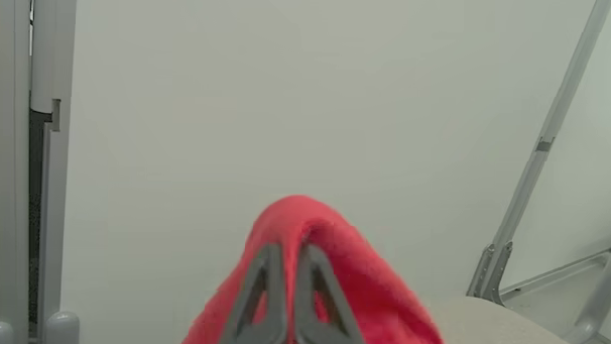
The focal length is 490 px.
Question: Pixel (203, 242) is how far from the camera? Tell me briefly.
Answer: From where the picture was taken, pixel (203, 242) is about 69.7 cm away.

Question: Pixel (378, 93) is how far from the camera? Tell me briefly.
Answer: From where the picture was taken, pixel (378, 93) is about 79.9 cm away.

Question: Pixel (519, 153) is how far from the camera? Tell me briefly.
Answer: From where the picture was taken, pixel (519, 153) is about 115.9 cm away.

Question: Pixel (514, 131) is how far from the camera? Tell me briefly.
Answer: From where the picture was taken, pixel (514, 131) is about 110.7 cm away.

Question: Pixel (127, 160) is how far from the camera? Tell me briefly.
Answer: From where the picture was taken, pixel (127, 160) is about 58.4 cm away.

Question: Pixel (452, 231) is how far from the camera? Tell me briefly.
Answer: From where the picture was taken, pixel (452, 231) is about 111.0 cm away.

